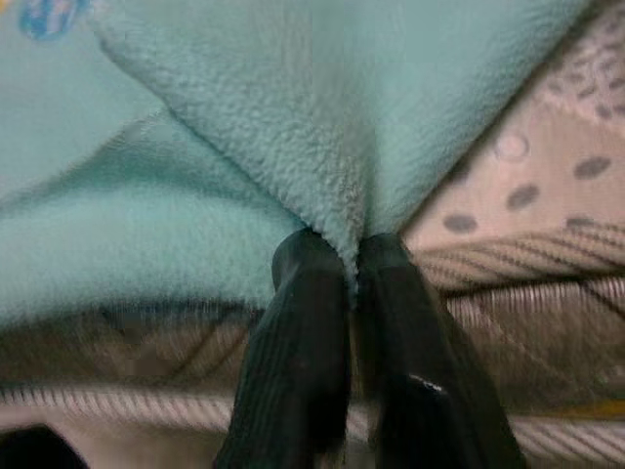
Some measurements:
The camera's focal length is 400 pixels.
Query: How far off is pixel (341,141) from whoever took this picture? Round it.
Result: 9 cm.
Query: Give me the range from the camera to pixel (165,269). Round it.
Result: Its depth is about 10 cm.
Query: Can you tell how far pixel (90,332) is from the camera? Round it.
Result: 11 cm from the camera.
Query: What depth would a depth sensor at the camera report for pixel (374,46)? Round it.
Result: Roughly 11 cm from the viewpoint.
